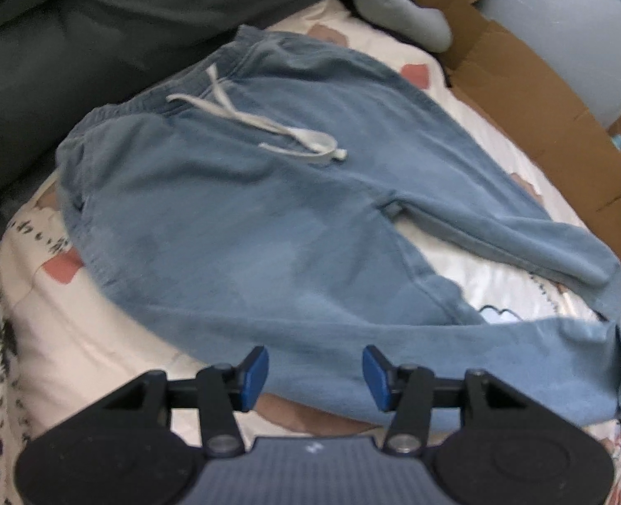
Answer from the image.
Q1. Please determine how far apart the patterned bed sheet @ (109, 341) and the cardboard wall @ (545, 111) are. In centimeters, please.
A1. roughly 87.0 cm

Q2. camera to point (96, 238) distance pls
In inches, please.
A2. Point (96, 238) sits about 9.0 in away.

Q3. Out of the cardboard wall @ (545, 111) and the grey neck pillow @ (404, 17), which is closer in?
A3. Should be the grey neck pillow.

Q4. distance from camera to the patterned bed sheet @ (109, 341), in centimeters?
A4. About 20.1 cm.

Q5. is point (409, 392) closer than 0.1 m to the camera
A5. yes

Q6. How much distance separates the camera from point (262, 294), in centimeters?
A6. The depth is 26.4 cm.

